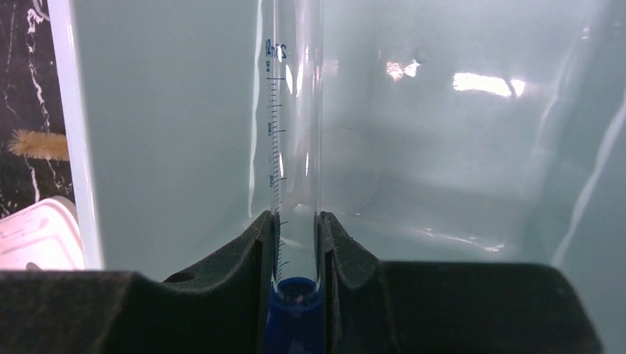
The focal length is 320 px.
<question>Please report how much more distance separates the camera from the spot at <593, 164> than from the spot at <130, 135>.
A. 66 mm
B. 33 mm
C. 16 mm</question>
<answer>B.</answer>
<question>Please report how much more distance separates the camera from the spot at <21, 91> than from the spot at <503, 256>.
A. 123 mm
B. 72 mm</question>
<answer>A.</answer>
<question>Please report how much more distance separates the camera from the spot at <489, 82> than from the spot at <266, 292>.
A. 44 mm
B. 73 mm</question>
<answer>B.</answer>
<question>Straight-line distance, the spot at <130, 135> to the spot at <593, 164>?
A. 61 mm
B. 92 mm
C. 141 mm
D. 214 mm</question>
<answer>D.</answer>
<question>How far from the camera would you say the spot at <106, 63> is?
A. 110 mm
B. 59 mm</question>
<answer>A.</answer>
